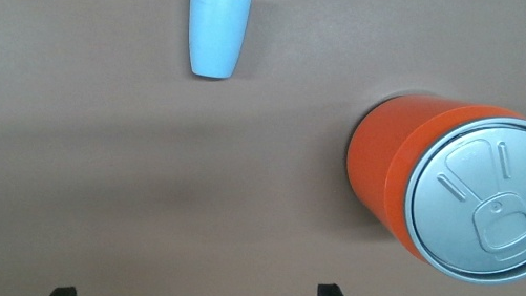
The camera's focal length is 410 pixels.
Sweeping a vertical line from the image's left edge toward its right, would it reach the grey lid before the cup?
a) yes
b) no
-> b
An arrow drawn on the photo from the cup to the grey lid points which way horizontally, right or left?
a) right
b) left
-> a
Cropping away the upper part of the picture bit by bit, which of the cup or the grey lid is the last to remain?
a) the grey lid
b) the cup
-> a
